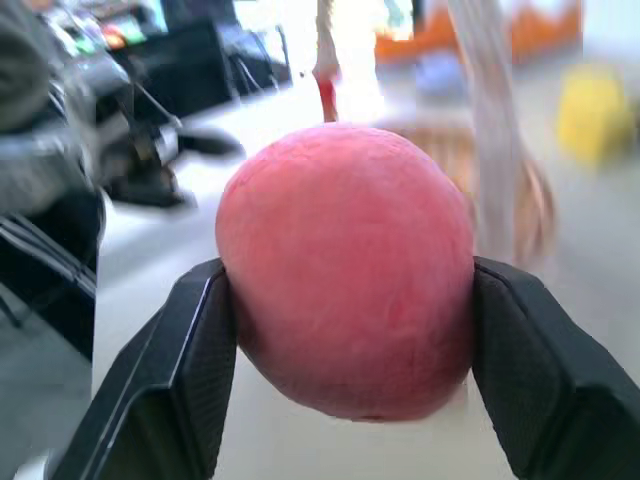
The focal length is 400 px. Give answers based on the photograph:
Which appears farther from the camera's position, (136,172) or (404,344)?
(136,172)

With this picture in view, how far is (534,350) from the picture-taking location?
0.06 m

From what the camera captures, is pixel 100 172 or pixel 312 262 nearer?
pixel 312 262

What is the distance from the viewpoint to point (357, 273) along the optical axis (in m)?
0.07

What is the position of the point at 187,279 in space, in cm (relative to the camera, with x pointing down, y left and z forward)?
(0.8, 2.7, 8.2)

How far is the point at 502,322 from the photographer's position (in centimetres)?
7.3

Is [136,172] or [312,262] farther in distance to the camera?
[136,172]

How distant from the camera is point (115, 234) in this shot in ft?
1.56

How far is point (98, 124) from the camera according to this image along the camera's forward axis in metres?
0.34

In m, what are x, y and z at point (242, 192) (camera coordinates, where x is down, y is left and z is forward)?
(-0.010, 0.016, 0.085)

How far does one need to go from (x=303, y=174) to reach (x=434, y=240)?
2.9cm

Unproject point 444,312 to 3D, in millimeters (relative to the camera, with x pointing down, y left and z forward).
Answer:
(14, -25, 77)

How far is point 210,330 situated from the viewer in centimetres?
7.2

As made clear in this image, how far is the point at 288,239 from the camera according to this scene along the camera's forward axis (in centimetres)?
7.8

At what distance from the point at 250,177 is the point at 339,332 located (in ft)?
0.12

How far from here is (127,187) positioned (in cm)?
36.7

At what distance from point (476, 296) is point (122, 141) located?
1.162 ft

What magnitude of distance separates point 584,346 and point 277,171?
0.206 feet

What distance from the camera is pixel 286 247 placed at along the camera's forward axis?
0.255 feet
